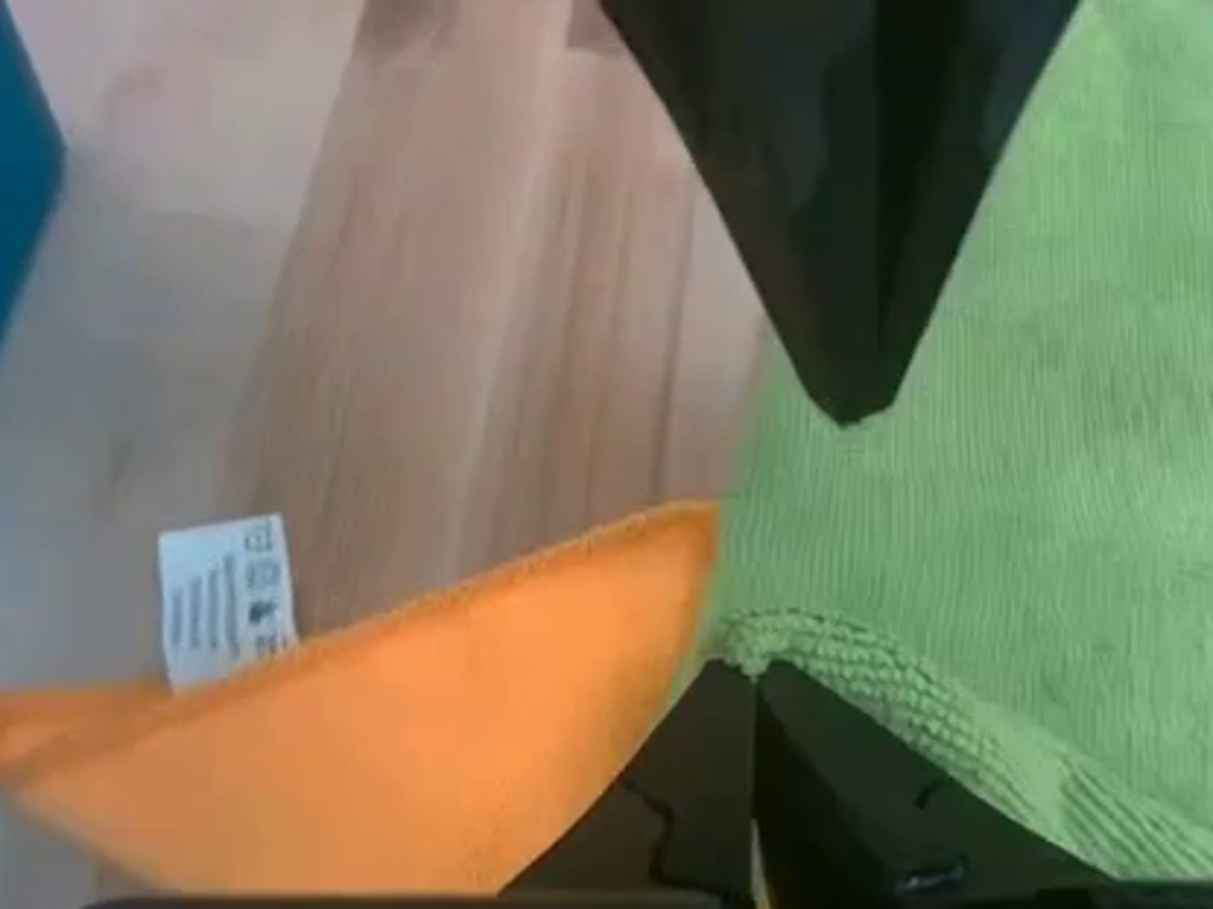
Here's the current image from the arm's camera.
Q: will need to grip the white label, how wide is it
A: That'd be about 2.0 cm.
